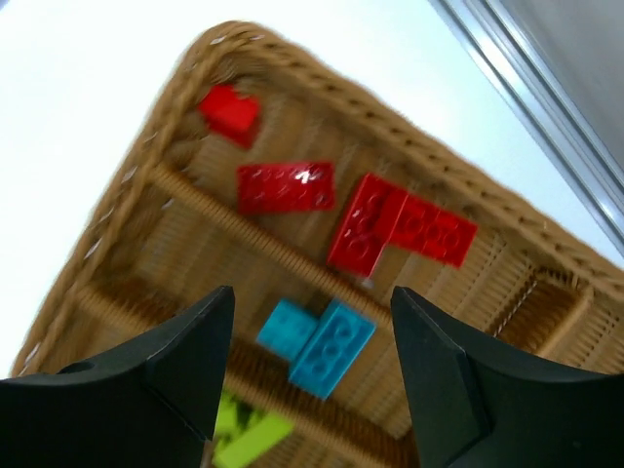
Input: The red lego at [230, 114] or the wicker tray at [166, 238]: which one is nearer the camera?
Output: The red lego
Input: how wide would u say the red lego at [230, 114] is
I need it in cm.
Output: 3.8 cm
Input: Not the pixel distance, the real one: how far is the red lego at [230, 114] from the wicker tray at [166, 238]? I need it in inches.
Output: 4.2 in
